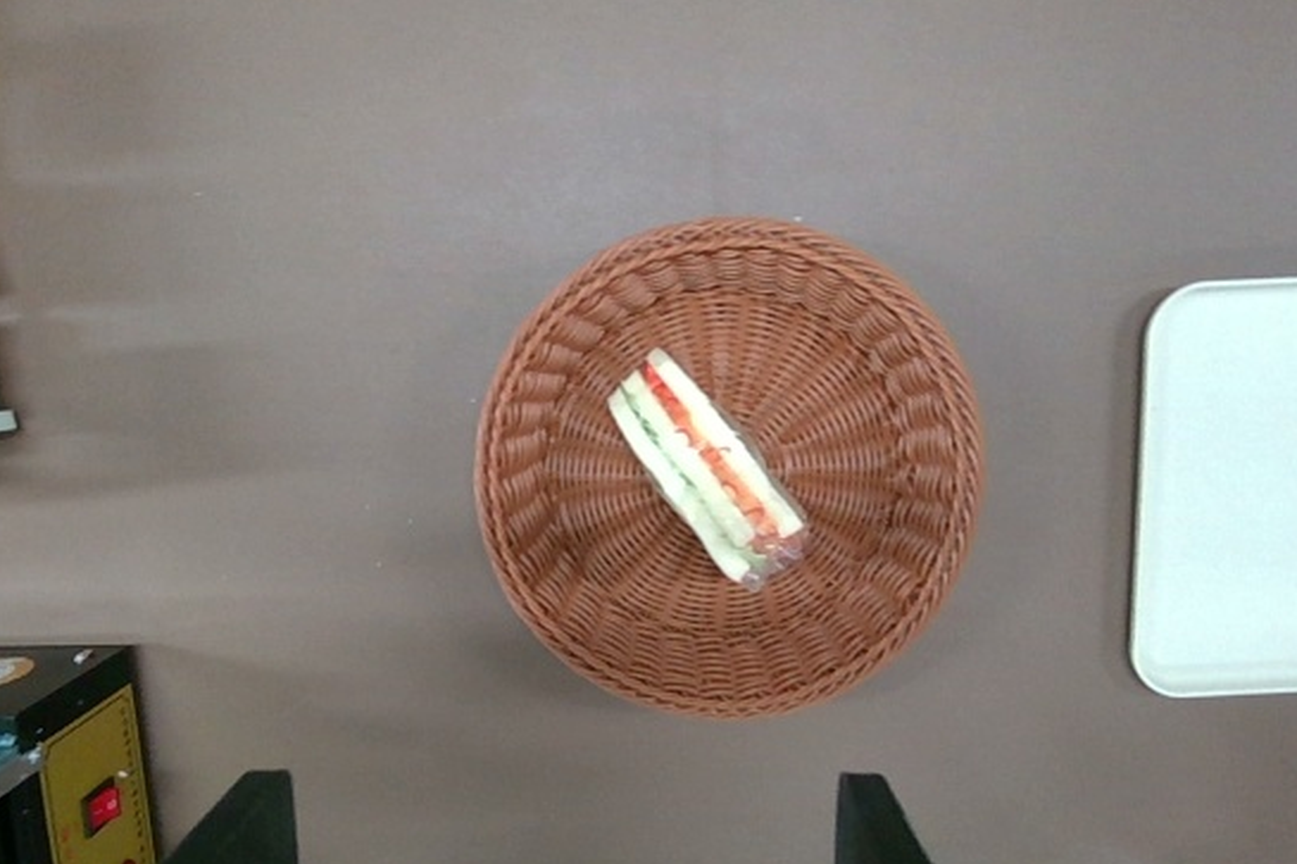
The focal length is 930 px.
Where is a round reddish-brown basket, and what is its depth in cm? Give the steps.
Position in the image: (838, 372)
Endpoints: (477, 467), (981, 467)
Size in the image = 981 − 477 = 504 px
Real size ≈ 28.9 cm
Distance from the camera = focal length × real size / size in the image = 930 × 28.9 / 504 = 53.3 cm
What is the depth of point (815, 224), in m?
0.56
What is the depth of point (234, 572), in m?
0.60
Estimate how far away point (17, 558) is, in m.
0.60
